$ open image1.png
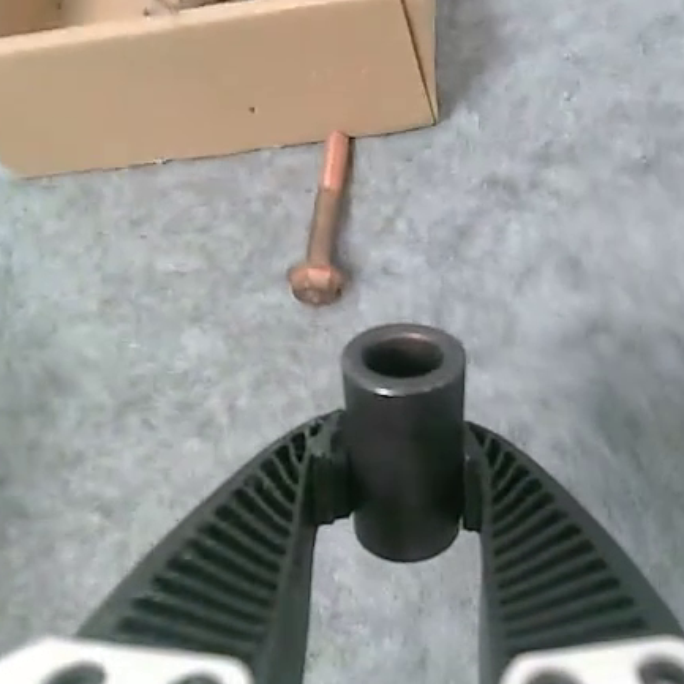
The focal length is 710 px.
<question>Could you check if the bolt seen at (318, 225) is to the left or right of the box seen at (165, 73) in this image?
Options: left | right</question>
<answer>right</answer>
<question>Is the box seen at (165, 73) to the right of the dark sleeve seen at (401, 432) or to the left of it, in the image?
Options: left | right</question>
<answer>left</answer>
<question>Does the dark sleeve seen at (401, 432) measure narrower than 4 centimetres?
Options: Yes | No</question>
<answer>Yes</answer>
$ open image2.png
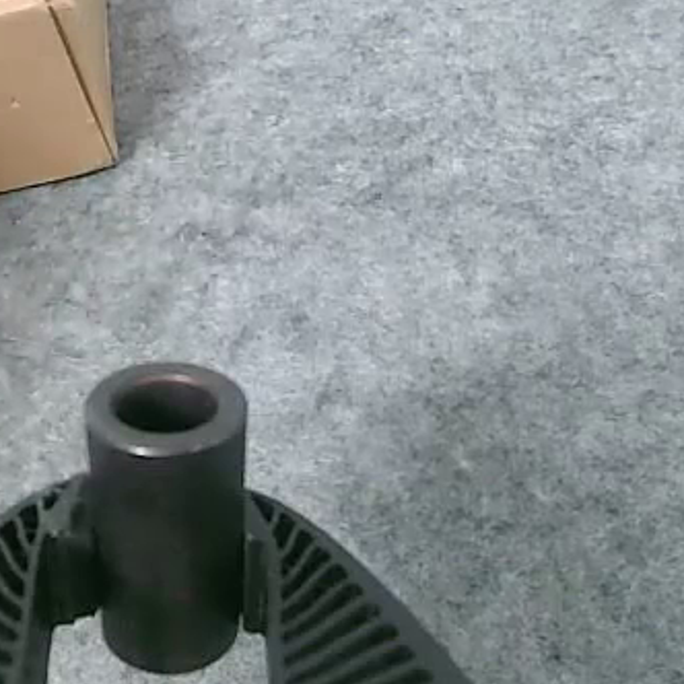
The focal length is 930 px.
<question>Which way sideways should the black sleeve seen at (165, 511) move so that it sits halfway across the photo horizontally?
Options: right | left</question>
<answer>right</answer>
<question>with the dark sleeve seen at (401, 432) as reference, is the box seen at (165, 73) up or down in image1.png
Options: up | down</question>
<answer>up</answer>
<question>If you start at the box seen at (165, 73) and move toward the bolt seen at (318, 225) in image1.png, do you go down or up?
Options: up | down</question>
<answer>down</answer>
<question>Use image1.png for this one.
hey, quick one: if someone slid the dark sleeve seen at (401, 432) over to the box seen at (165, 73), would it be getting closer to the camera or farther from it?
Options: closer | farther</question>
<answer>farther</answer>
